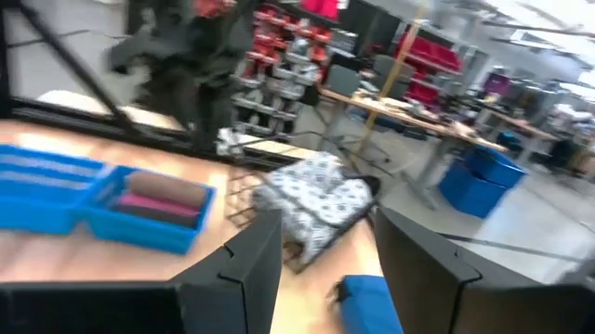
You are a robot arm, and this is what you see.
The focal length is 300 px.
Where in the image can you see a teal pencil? I'd need a view that shows the teal pencil, and this one doesn't.
